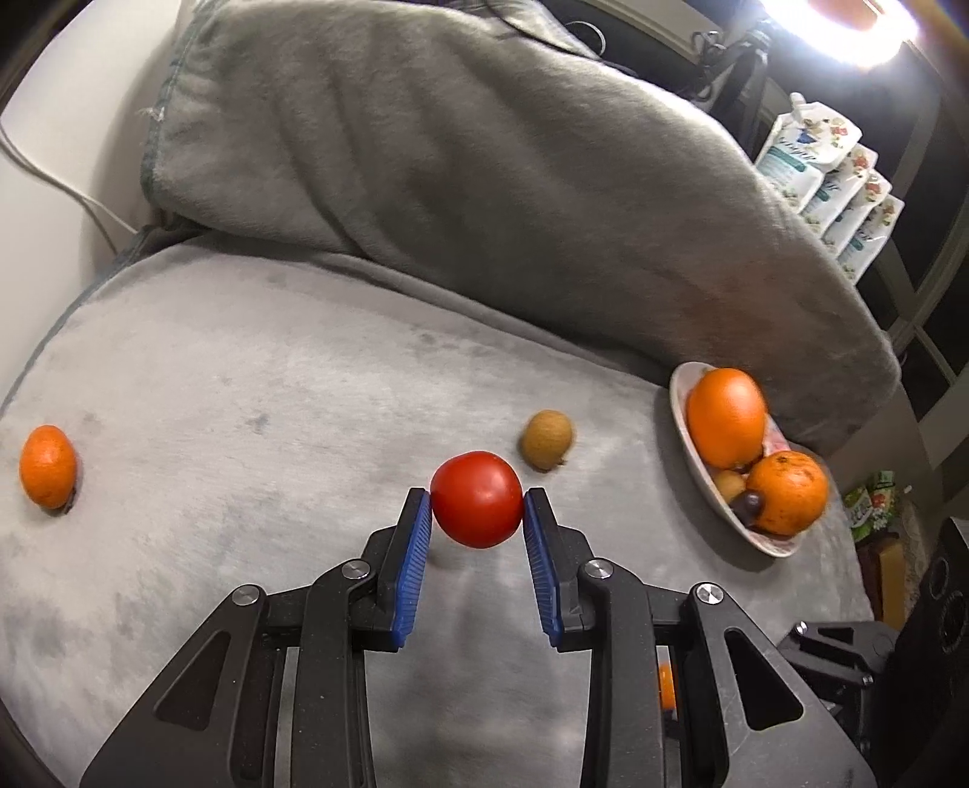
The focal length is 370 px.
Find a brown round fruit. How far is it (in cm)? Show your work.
Position in the image: (546, 440)
Opposite edges: (532, 468), (561, 411)
Size in the image = √((561 - 532)² + (468 - 411)²) = 64 px
Real size ≈ 3.3 cm
Depth = focal length · real size / size in the image = 370 · 3.3 / 64 = 19.1 cm
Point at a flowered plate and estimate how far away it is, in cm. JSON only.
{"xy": [678, 397], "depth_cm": 24.6}
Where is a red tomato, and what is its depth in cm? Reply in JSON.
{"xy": [477, 497], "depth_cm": 11.2}
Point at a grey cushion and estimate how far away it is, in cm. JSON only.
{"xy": [484, 182], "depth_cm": 18.9}
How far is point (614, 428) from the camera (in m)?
0.235
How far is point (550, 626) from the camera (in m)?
0.071
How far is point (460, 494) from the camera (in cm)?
11.4
